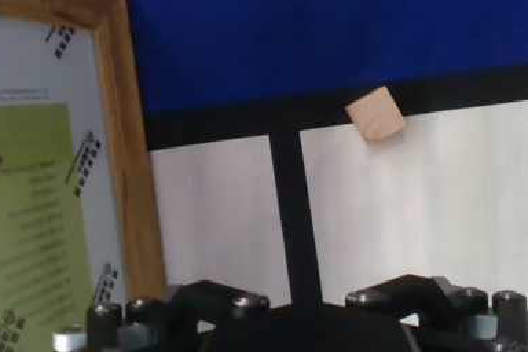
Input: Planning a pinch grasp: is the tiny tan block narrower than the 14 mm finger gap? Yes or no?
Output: No
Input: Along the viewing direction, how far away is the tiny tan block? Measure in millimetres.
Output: 401 mm
